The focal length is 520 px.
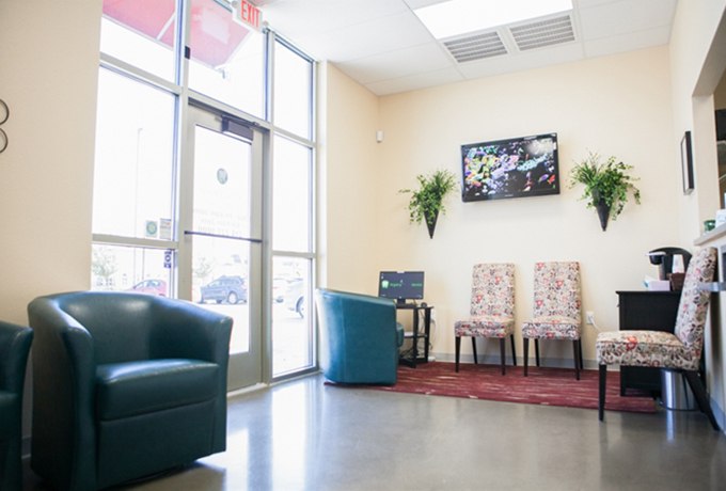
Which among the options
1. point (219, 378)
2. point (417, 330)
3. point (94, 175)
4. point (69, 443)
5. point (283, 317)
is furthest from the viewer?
point (417, 330)

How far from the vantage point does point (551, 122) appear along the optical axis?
5.35 meters

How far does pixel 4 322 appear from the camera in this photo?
2080 mm

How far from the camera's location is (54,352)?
2.11 metres

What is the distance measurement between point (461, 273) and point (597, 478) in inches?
138

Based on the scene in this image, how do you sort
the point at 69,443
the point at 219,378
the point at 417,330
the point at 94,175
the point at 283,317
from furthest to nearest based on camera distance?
the point at 417,330 → the point at 283,317 → the point at 94,175 → the point at 219,378 → the point at 69,443

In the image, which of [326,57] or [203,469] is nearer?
[203,469]

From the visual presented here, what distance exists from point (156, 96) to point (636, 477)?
11.7 feet

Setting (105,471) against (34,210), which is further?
(34,210)

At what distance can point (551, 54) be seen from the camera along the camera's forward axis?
511 centimetres

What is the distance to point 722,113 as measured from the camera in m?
4.33

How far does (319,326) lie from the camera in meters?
4.62

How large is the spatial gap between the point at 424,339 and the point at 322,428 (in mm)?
2760

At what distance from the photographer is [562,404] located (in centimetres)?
357

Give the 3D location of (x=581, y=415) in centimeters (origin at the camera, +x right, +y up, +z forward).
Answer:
(138, -108, 329)

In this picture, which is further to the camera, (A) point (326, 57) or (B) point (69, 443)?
(A) point (326, 57)

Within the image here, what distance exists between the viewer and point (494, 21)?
448 cm

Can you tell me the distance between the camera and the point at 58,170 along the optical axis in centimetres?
280

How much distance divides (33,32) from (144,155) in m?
0.96

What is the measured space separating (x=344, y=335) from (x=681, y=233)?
3103 mm

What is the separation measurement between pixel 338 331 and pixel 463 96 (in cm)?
310

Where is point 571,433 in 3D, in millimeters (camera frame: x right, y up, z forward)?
(1168, -1055, 2904)

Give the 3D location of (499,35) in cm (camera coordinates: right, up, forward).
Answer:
(123, 189, 468)
